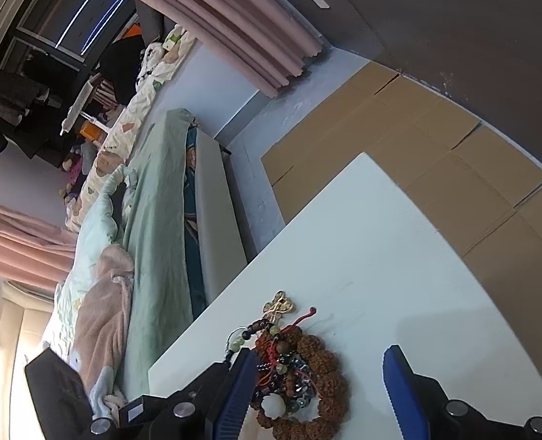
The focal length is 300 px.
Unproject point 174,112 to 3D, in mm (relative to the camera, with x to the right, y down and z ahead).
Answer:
(-523, -587, 1473)

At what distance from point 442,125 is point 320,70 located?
89.6cm

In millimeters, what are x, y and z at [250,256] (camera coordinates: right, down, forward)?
(-73, 128, 1064)

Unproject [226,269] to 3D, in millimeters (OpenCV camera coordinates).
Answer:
(-125, 134, 818)

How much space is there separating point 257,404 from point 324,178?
880 mm

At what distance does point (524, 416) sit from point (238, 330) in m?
0.263

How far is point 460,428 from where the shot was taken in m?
0.049

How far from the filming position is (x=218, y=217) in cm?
101.0

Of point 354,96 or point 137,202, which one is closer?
point 137,202

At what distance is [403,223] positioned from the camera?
0.666 feet

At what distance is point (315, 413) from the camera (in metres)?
0.187

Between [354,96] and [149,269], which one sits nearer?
[149,269]

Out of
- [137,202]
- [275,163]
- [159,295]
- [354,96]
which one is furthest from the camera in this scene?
[275,163]

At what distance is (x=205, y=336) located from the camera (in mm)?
333

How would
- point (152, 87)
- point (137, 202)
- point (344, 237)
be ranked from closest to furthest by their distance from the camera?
point (344, 237) → point (137, 202) → point (152, 87)

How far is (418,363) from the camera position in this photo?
0.150m

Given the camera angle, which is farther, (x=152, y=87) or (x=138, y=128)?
(x=138, y=128)

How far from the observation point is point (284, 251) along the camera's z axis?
289 millimetres

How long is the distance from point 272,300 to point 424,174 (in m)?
0.634

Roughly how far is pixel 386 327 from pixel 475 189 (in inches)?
23.49

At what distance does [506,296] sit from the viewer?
0.439 meters

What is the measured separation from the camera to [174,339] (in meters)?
0.518

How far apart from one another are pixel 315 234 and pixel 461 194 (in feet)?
1.785
